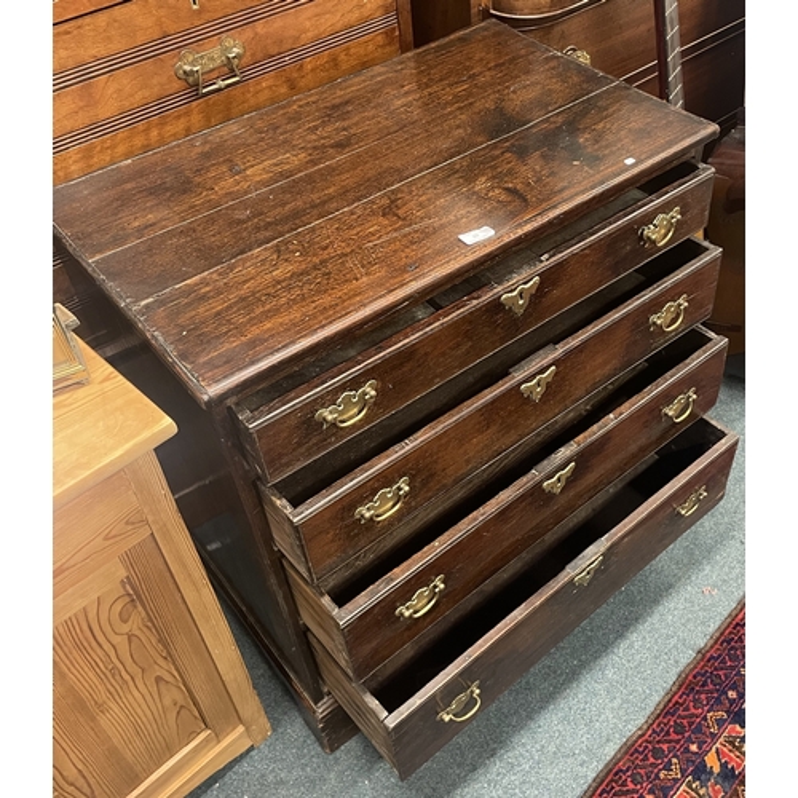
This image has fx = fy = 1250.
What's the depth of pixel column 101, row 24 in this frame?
Approx. 1.89 m
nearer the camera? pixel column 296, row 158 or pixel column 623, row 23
Pixel column 296, row 158
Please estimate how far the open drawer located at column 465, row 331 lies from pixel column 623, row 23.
Approx. 0.97 m
